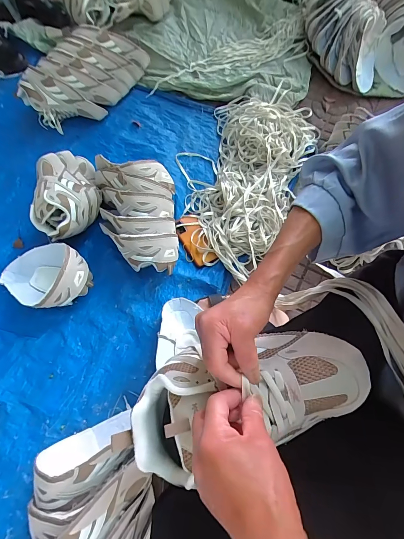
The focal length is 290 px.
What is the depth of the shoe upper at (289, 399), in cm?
29.8
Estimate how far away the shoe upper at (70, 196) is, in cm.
78.6
